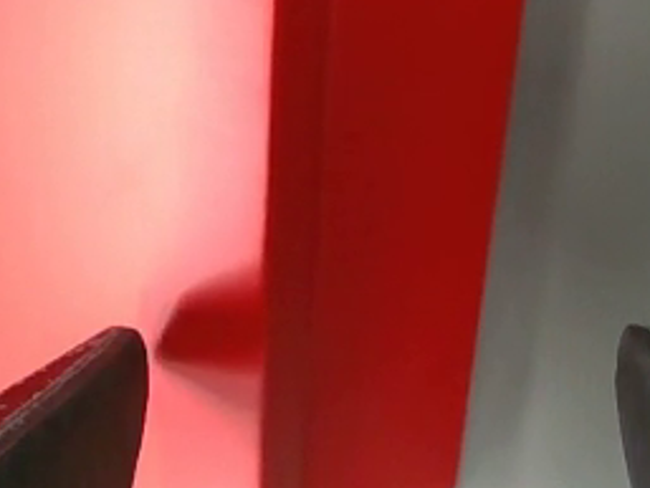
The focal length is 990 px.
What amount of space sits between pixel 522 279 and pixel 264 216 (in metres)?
0.06

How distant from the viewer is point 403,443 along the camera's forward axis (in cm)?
19.5

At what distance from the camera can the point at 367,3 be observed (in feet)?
0.48

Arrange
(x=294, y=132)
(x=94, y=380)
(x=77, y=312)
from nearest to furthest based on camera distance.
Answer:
(x=94, y=380)
(x=294, y=132)
(x=77, y=312)

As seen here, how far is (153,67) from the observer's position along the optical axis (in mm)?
151

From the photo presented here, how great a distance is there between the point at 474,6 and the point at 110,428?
0.09 metres

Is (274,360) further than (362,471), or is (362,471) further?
(362,471)

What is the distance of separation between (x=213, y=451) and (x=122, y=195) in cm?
4.4

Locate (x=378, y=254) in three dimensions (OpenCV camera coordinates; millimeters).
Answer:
(9, 2, 170)

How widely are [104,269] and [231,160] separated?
0.04 m

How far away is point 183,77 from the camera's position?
0.485ft

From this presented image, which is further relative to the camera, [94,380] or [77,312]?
[77,312]

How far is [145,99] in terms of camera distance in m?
0.15

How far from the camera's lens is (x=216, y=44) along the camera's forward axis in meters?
0.14

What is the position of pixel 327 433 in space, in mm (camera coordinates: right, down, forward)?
(1, 33, 174)

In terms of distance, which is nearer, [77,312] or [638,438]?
[638,438]

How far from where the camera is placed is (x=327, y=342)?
0.17 meters

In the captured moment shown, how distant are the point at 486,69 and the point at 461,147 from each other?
0.01 m

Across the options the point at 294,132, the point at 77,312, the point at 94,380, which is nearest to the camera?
the point at 94,380

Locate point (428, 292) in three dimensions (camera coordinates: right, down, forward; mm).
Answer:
(20, 9, 185)

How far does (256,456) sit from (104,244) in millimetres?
43

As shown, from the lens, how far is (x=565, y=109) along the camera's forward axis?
176 mm

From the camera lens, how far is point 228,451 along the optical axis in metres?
0.16
